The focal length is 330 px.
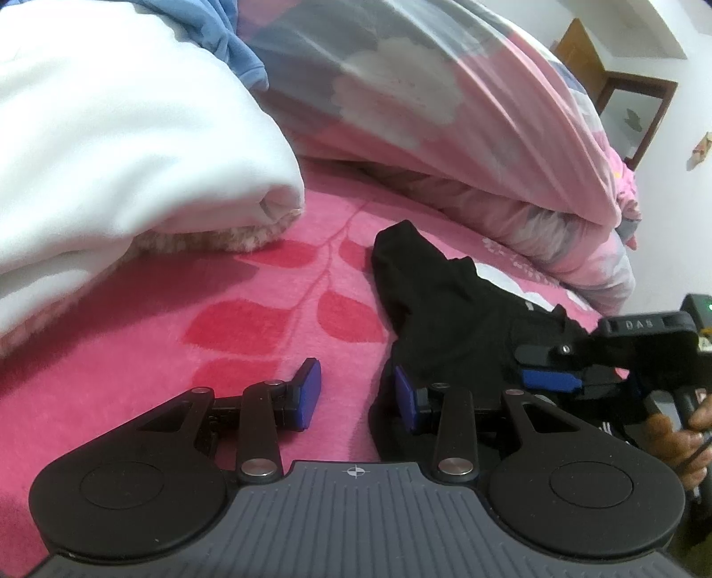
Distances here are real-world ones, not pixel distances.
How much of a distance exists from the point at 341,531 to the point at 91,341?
118mm

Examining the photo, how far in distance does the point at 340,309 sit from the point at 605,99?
2.978m

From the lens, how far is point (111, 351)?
10.3 centimetres

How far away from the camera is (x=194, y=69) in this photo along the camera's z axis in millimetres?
122

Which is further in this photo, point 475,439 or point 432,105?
point 432,105

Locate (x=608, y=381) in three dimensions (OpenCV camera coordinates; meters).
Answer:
(0.176, 0.062, 0.178)

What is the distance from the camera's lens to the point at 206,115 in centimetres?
11.2

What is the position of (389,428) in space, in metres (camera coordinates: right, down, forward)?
(0.013, 0.055, 0.128)

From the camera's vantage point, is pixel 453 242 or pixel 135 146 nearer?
pixel 135 146

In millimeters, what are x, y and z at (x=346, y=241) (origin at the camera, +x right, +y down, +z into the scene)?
(-9, -42, 273)

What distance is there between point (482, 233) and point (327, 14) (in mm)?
400

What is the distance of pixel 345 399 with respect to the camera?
140 millimetres

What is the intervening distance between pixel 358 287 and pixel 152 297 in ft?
0.446

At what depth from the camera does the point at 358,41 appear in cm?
23.6

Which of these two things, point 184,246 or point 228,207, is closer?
point 228,207

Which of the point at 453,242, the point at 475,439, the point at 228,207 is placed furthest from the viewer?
the point at 453,242

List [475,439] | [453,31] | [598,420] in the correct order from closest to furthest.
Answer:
[475,439] < [598,420] < [453,31]

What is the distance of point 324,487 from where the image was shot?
2.36 inches

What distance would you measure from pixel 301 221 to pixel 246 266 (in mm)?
86

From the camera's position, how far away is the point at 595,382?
0.179 metres

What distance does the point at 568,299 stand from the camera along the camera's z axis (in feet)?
1.779

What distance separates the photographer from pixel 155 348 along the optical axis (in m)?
0.117

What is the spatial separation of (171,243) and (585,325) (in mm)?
602
